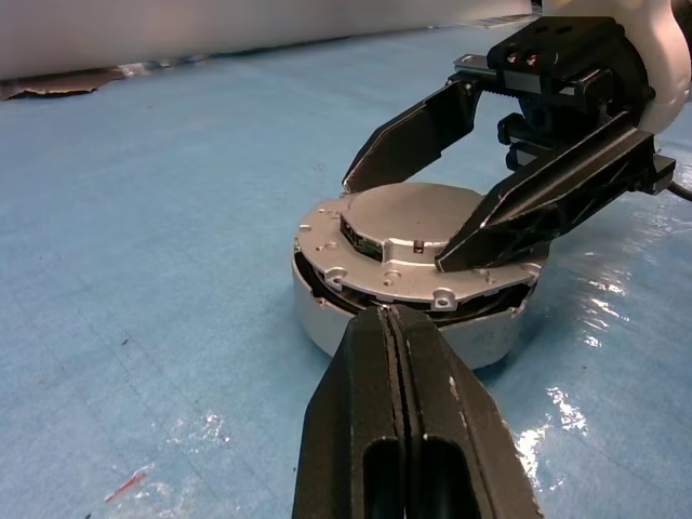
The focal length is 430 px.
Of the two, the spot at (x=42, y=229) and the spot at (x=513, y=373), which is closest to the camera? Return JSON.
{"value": "spot at (x=513, y=373)"}
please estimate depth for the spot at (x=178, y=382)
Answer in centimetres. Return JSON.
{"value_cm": 15.4}
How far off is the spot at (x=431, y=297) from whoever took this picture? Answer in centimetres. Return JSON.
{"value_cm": 12.5}
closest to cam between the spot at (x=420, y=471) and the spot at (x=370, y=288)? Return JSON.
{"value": "spot at (x=420, y=471)"}
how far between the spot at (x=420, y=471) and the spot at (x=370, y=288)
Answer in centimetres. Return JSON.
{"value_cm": 7.2}
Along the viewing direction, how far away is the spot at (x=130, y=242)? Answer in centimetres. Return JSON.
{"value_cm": 22.5}
